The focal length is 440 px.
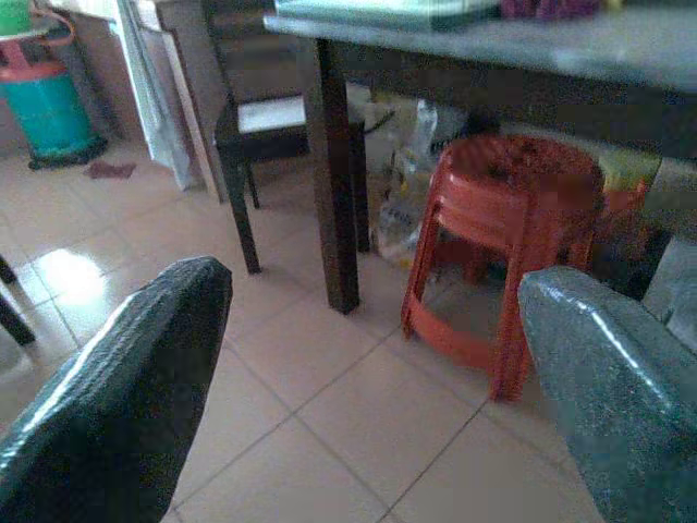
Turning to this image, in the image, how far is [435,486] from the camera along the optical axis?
82.4 cm

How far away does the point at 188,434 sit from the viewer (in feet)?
0.267

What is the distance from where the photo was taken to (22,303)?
132.0cm

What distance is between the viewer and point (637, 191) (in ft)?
3.159

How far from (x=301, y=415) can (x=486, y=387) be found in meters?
0.412

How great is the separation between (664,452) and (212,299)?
0.079m

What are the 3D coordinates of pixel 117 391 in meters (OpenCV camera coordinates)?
(-0.032, 0.019, 0.060)

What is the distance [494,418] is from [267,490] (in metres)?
0.478

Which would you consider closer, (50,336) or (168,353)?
(168,353)

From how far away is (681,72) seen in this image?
1.285 feet

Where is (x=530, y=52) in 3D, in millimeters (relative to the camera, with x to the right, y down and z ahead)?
(198, -218, 478)

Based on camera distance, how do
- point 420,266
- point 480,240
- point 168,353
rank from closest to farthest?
point 168,353
point 480,240
point 420,266

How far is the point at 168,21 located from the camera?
4.345ft

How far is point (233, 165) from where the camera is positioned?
113.6cm

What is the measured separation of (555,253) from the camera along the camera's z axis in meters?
0.746

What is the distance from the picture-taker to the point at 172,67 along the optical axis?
56.89 inches

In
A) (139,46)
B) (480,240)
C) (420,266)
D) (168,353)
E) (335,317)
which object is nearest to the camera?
(168,353)

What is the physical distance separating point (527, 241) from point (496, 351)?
0.254 meters

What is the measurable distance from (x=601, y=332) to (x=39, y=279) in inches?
66.53

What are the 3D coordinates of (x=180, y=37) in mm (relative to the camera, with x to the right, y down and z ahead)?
(-521, -669, 1362)

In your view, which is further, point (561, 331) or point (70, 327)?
point (70, 327)

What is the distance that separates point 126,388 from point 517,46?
544 mm

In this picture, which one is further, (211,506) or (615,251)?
(615,251)
